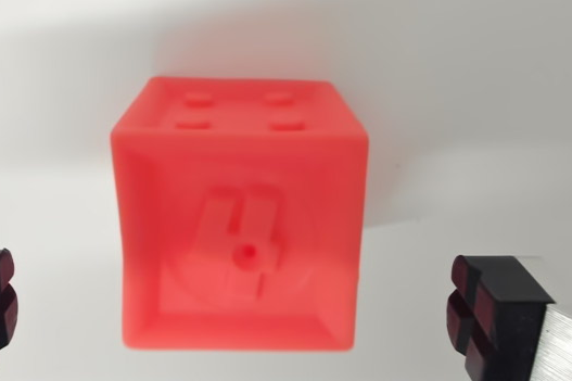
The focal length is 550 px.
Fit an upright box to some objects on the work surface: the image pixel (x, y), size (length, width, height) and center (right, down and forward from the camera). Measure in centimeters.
- red cube block: [241, 202], [5.2, 5.2, 5.3], [-1.2, 0.1, 14.6] cm

